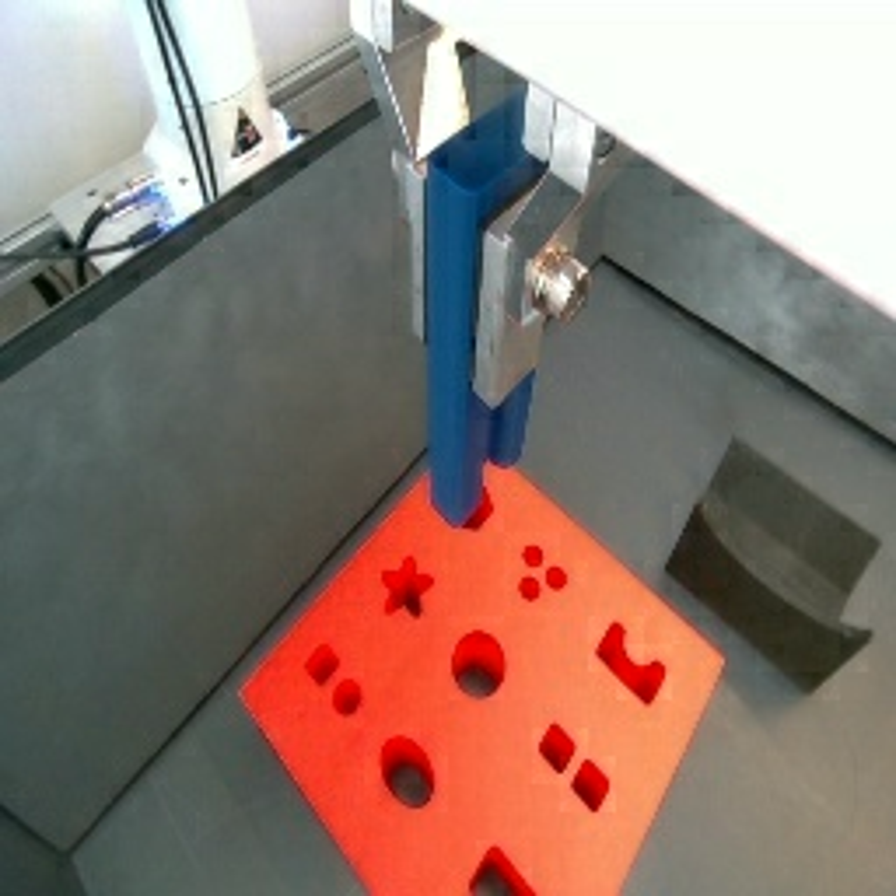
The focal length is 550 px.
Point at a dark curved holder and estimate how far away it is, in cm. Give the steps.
Position in the image: (775, 561)
Opposite edges: (738, 627), (826, 505)
Apparent span = √((826 - 738)² + (627 - 505)²) = 150 px
True span ≈ 11.0 cm
Depth = focal length · true span / apparent span = 550 · 11.0 / 150 = 40.3 cm
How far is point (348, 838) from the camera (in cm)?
31.7
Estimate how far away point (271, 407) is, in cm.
42.7
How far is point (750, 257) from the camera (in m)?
0.555
